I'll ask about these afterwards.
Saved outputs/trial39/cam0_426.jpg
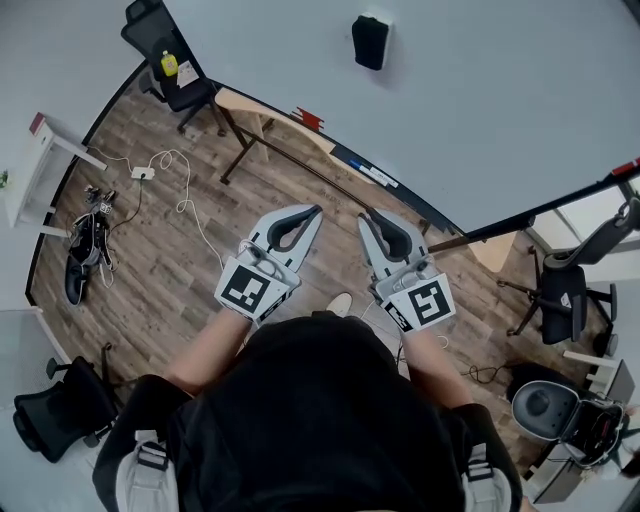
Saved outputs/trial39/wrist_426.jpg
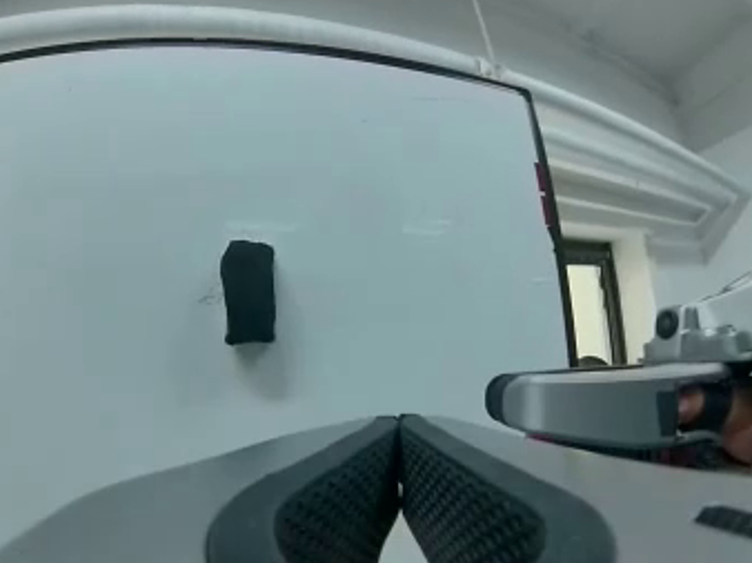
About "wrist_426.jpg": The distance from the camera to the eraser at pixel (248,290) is 353 mm.
